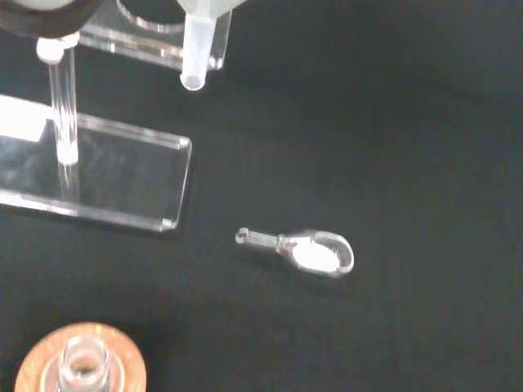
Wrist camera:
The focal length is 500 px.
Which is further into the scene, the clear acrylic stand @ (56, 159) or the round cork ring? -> The clear acrylic stand.
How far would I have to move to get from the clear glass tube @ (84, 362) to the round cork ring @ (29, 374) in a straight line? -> 2.1 in.
